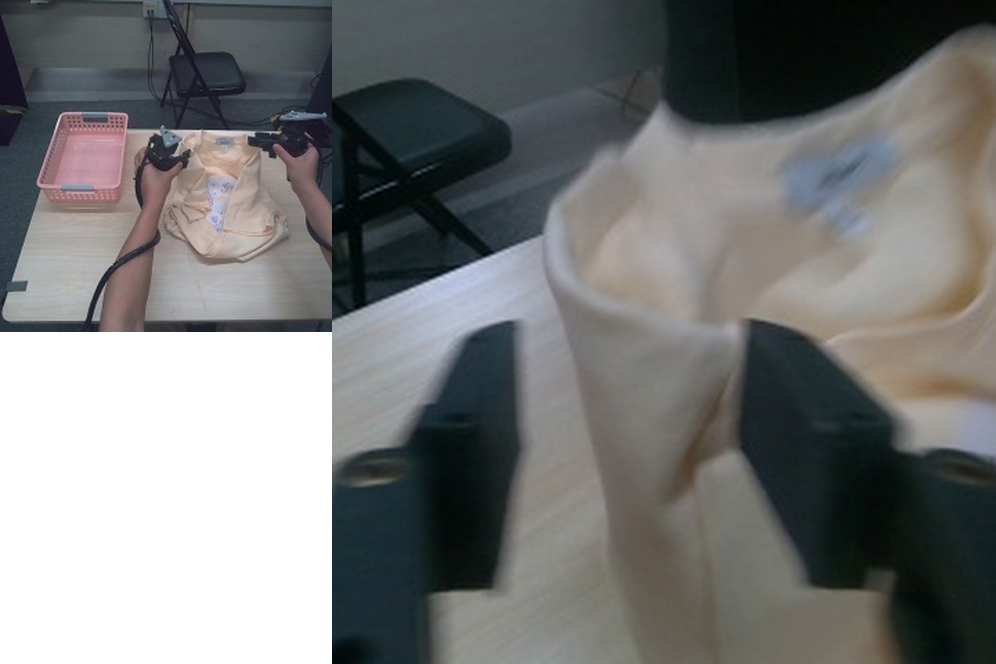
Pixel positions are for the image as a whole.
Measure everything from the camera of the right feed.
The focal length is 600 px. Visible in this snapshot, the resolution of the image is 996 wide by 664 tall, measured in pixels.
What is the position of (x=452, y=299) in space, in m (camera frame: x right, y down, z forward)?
(-0.115, -0.017, 0.314)

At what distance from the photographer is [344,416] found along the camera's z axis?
0.251 metres

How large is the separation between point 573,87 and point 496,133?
0.638 meters

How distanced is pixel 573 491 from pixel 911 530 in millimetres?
179

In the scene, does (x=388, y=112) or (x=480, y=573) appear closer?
(x=480, y=573)

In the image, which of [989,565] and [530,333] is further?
[530,333]

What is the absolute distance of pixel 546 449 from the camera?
0.812 ft

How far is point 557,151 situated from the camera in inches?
63.24

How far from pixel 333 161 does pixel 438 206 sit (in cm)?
17.9

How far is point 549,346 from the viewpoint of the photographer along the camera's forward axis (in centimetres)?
29.3

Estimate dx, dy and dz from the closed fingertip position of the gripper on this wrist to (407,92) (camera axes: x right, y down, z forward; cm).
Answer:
(-47.3, -46.0, 95.6)

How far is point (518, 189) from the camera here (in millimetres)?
1520

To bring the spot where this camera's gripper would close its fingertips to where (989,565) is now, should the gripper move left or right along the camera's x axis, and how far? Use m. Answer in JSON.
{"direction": "right", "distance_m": 0.038}

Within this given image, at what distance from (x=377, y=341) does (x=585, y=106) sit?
1.524m

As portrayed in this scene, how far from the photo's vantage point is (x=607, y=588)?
0.207 m

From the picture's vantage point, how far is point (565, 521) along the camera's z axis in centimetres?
22.4

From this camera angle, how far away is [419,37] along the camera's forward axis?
1.181 meters

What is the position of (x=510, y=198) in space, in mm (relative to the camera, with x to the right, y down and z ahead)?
(-394, -344, 1497)

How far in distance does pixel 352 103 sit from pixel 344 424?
998mm

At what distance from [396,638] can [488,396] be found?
0.123 ft

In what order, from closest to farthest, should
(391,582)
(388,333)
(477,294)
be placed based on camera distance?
1. (391,582)
2. (388,333)
3. (477,294)

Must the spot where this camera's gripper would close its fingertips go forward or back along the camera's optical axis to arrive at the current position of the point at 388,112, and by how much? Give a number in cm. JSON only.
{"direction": "forward", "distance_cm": 89.0}

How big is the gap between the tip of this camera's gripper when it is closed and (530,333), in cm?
19.5

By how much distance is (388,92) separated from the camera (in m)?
1.067

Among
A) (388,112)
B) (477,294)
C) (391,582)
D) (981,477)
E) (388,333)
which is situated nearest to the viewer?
(391,582)

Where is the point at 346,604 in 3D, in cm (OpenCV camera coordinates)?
(-2.8, 2.4, 5.0)

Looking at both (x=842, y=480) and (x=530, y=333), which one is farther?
(x=530, y=333)
